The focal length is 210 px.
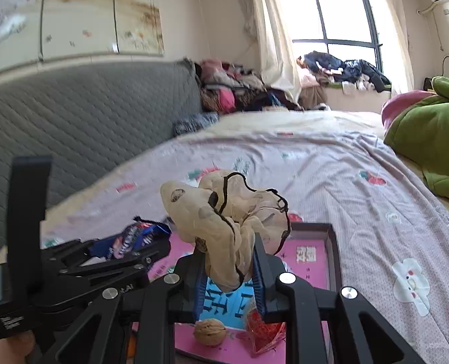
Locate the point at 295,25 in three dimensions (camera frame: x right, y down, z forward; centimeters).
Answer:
(108.2, -245.0, 235.5)

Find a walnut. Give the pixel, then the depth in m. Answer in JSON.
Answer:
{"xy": [210, 331], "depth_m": 0.167}

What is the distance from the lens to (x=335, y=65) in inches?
85.40

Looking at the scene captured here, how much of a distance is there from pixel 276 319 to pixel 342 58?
3490 mm

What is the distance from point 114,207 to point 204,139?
1.735 feet

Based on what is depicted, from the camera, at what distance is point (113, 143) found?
0.87 meters

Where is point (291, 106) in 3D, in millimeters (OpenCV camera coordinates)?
(694, -793, 1974)

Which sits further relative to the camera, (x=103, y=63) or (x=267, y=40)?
(x=267, y=40)

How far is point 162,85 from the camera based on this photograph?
4.070 feet

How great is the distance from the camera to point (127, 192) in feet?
1.85

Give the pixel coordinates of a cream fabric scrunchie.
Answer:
(229,214)

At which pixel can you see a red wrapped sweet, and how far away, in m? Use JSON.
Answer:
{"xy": [264, 330], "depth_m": 0.148}

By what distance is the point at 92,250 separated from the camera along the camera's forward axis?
0.541 ft

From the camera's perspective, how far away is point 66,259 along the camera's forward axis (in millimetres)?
131

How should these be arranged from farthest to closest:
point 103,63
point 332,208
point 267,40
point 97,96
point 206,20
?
point 206,20, point 267,40, point 103,63, point 97,96, point 332,208

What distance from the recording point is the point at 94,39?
0.84 meters

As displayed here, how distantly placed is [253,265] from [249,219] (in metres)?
0.03

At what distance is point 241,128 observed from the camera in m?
1.13

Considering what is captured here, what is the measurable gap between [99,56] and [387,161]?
1530 millimetres
